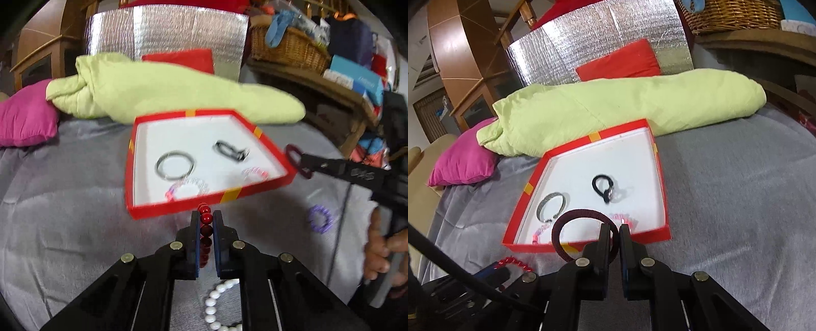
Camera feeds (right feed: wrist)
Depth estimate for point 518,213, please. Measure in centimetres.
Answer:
28.7
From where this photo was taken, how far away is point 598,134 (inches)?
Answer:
15.4
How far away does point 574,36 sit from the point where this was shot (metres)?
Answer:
0.736
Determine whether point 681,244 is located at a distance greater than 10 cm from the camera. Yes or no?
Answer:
yes
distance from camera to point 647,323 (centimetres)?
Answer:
10.7
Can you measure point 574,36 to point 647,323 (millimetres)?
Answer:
1083
